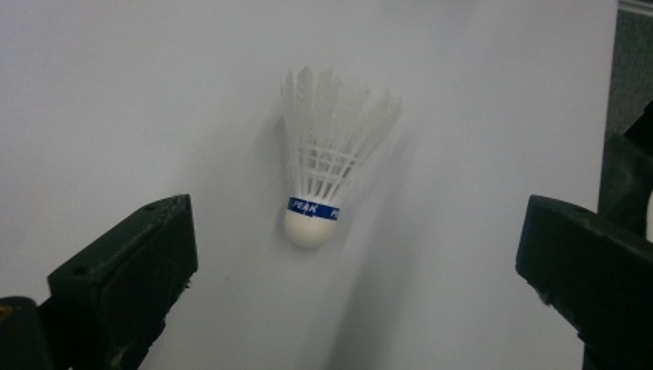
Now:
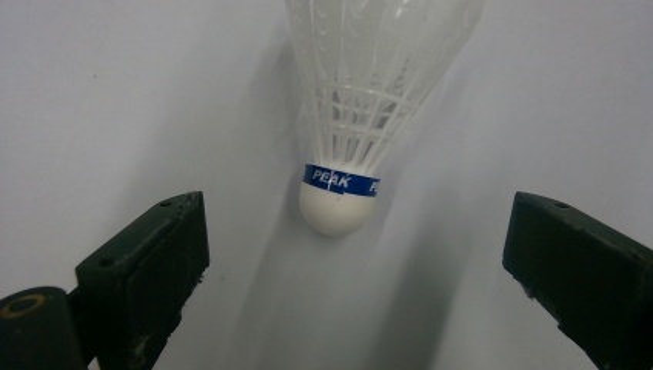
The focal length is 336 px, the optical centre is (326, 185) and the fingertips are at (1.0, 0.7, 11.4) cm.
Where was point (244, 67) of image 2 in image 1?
[250, 129]
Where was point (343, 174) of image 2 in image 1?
[313, 203]
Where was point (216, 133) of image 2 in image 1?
[226, 174]
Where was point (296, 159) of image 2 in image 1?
[284, 195]
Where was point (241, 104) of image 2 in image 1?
[246, 154]
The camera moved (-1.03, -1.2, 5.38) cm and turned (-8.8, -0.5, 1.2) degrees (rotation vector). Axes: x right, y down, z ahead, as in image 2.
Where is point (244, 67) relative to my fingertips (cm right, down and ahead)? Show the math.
Match in image 1: (250, 129)
Lens distortion: small, but the shift is too small to rely on once the turn is undone
Estimated depth ≈ 14.8 cm
Right of the camera = (x - centre x) * depth / focal length = (244 - 326) * 14.8 / 336 = -3.6 cm
Down from the camera = (y - centre y) * depth / focal length = (67 - 185) * 14.8 / 336 = -5.2 cm
From the fingertips = (right, down, depth) - fingertips = (-3.6, -5.2, 14.8) - (1.0, 0.7, 11.4) = (-4.6, -5.9, 3.4) cm
Would closing now pinch that exact spot? no
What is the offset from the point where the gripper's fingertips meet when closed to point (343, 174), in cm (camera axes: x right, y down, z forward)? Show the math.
Match in image 1: (313, 203)
Lens distortion: small
Corrected for the turn = (313, 203) rotated by (8.8, 0.5, -1.2) degrees = (316, 152)
Shift in x = 316 - 343 = -27 px
Pixels from centre = 316 - 326 = -10 px
Depth = (focal length * move right - pixels from centre * move ahead) / shift = (336 * (-1.03) - (-10) * 5.38) / (-27) = (-346.08 - (-53.8)) / (-27) = -292.28 / (-27) = 10.8 cm
Right of the camera = (x - centre x) * depth / focal length = (343 - 326) * 10.8 / 336 = 0.5 cm
Down from the camera = (y - centre y) * depth / focal length = (174 - 185) * 10.8 / 336 = -0.4 cm
From the fingertips = (right, down, depth) - fingertips = (0.5, -0.4, 10.8) - (1.0, 0.7, 11.4) = (-0.5, -1.1, -0.6) cm
Would closing now pinch that exact spot? maybe
